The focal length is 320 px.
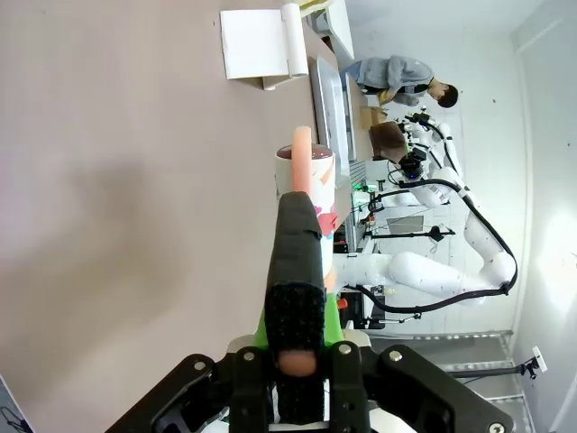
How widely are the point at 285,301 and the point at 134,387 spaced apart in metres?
0.22

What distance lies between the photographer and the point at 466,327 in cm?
407.7

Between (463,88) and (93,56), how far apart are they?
420.4 cm

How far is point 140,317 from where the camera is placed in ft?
0.81

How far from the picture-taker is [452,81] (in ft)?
11.10

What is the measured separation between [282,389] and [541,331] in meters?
4.09

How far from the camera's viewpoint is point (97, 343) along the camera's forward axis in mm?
202

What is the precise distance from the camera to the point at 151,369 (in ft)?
0.83

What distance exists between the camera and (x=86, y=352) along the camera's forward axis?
19.1cm

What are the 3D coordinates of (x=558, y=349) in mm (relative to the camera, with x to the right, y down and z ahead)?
(2669, 1178, 2367)

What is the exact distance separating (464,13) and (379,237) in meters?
2.81

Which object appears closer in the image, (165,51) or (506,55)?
(165,51)

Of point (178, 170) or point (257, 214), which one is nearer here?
point (178, 170)

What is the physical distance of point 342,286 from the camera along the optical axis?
3.763 ft

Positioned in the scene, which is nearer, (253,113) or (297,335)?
(297,335)

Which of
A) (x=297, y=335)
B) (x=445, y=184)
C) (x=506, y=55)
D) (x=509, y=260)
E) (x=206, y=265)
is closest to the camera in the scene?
(x=297, y=335)

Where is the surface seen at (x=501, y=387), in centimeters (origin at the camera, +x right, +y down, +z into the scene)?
(246.3, 183.7, 302.4)

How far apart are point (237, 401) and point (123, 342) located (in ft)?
0.62

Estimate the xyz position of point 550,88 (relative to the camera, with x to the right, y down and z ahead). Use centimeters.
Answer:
(265.3, -149.8, 238.8)

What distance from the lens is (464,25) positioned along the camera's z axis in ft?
9.87

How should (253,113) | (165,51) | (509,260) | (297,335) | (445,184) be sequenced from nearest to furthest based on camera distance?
(297,335) < (165,51) < (253,113) < (509,260) < (445,184)

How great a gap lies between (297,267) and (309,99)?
72.8 cm

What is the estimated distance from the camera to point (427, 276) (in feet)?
3.31
